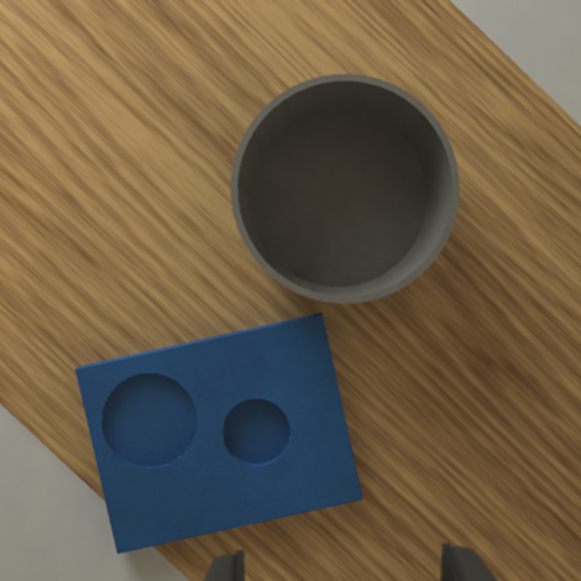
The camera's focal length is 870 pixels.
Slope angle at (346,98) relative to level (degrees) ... 84
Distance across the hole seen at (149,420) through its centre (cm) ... 3.7
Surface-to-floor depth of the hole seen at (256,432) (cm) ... 0.5
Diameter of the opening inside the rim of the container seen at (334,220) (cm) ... 7.4
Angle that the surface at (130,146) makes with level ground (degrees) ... 0
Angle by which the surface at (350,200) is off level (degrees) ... 0
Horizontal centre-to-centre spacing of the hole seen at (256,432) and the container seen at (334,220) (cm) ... 9.5
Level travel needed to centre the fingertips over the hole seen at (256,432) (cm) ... 2.6
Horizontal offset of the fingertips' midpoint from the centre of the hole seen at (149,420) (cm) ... 6.0
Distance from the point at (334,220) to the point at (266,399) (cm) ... 7.4
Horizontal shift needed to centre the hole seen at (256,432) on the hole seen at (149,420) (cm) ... 4.1
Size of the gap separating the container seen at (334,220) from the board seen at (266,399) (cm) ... 0.7
